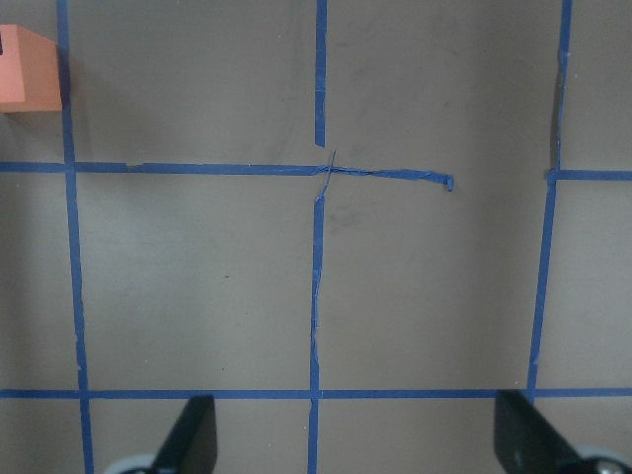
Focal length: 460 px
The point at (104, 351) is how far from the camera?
I'd say 47.6 cm.
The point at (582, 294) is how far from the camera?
I'd say 48.6 cm.
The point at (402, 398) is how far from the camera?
I'd say 49.7 cm.
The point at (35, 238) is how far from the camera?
I'd say 45.5 cm.
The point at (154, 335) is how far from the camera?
I'd say 47.5 cm.
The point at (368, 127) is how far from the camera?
I'd say 45.0 cm.
